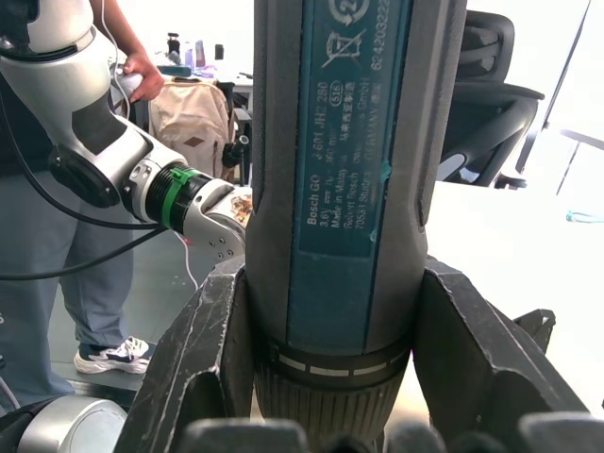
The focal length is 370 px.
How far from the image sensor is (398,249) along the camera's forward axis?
66mm

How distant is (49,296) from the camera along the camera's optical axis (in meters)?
0.70

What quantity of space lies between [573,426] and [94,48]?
316 mm

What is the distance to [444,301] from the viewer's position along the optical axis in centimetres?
6.7

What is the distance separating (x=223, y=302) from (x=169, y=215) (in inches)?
9.48

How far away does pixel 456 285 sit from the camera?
2.75 inches

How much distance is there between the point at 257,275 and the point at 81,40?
0.26 meters

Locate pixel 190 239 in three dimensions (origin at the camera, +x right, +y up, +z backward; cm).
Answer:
(-8.9, -1.2, -29.2)

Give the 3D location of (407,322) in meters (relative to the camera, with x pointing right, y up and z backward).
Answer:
(0.021, -0.020, -0.075)

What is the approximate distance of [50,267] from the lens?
67.3 cm

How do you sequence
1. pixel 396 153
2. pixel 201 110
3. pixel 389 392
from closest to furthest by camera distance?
pixel 396 153
pixel 389 392
pixel 201 110

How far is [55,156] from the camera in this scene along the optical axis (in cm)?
28.1

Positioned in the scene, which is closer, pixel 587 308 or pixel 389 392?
pixel 389 392

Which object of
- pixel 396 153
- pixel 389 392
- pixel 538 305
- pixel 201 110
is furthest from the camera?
pixel 201 110

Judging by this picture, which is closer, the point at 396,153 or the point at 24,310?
the point at 396,153

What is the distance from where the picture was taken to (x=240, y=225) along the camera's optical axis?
0.896 ft

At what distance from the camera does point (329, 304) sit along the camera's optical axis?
0.07m

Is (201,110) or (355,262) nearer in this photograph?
(355,262)

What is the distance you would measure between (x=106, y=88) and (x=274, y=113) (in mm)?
274

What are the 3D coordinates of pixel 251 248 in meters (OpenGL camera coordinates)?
(-0.010, -0.005, -0.072)

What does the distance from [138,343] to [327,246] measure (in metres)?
1.16

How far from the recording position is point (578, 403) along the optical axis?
0.05 metres
